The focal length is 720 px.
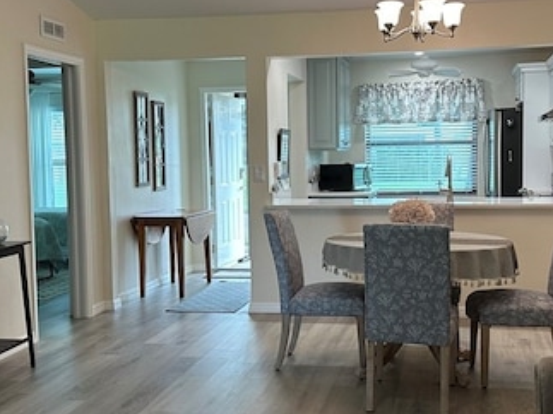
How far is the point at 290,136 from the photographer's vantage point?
7072mm

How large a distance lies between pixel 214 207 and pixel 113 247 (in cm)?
214

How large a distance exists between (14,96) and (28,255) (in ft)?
3.52

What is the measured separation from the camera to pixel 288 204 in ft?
18.5

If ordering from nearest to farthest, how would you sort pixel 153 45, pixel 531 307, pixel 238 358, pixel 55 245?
1. pixel 531 307
2. pixel 238 358
3. pixel 153 45
4. pixel 55 245

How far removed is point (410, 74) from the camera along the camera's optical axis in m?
8.38

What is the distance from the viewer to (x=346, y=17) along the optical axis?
543 centimetres

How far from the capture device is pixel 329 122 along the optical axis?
8.09 m

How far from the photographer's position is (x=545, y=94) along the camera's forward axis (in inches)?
289

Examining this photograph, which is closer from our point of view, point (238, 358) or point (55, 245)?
point (238, 358)

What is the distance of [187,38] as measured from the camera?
5710 millimetres

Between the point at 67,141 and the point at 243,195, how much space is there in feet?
11.1

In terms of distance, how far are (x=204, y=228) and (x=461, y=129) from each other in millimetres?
3433

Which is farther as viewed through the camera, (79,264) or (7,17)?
(79,264)

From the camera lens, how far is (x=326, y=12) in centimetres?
545

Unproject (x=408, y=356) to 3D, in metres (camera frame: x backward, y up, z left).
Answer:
(-4.53, -0.95, -0.84)

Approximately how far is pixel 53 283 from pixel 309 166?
2.99 meters

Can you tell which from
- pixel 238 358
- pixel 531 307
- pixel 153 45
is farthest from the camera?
pixel 153 45

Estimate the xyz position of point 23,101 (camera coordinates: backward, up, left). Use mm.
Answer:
(-4977, 717, 1720)

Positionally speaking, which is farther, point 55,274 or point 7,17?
point 55,274

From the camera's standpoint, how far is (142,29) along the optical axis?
5778mm

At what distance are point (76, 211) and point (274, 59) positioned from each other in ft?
6.48

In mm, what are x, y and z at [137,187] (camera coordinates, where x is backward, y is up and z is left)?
(-6619, 180, 1260)
